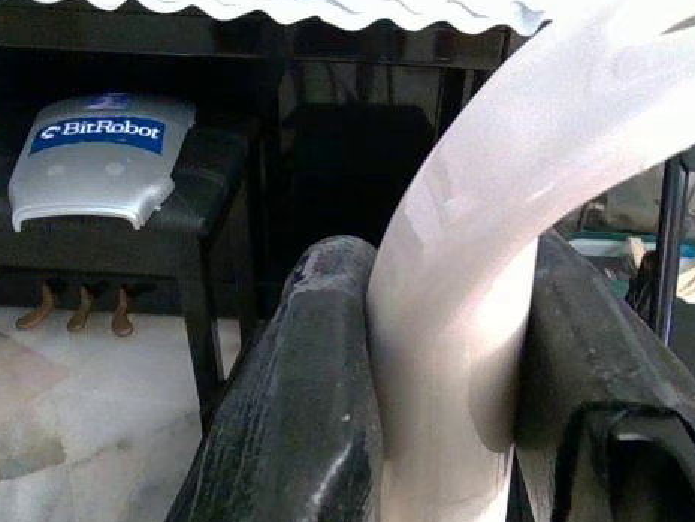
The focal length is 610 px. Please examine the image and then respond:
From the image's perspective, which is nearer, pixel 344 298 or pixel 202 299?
pixel 344 298

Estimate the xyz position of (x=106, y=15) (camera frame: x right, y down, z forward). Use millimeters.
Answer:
(-237, -242, 612)

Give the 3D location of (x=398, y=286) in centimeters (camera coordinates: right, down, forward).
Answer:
(0.6, 0.3, 6.7)

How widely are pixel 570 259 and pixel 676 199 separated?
57.3 centimetres

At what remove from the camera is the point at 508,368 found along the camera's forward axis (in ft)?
0.230

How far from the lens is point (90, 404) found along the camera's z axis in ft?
3.319

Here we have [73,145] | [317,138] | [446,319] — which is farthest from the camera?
[317,138]

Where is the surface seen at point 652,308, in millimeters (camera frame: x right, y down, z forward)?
(296, 46, 579)

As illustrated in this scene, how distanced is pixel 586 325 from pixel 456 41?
1.953ft

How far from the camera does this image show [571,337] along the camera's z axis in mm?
63

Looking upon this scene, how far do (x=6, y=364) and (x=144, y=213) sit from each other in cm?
62.0

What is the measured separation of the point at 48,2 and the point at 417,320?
66.1 cm

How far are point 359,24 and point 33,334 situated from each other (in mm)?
889

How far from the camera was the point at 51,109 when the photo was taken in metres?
0.768

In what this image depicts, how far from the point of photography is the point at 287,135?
940 mm

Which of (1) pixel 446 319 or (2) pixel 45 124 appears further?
(2) pixel 45 124

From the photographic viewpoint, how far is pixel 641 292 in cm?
60.4

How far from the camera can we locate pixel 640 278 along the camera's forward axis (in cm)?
60.9

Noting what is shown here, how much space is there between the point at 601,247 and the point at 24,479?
0.983 meters

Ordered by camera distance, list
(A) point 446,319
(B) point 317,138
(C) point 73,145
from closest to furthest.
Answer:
(A) point 446,319
(C) point 73,145
(B) point 317,138

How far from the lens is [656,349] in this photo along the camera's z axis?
6.1cm

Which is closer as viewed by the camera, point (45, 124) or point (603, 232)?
point (45, 124)

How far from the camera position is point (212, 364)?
0.818 m
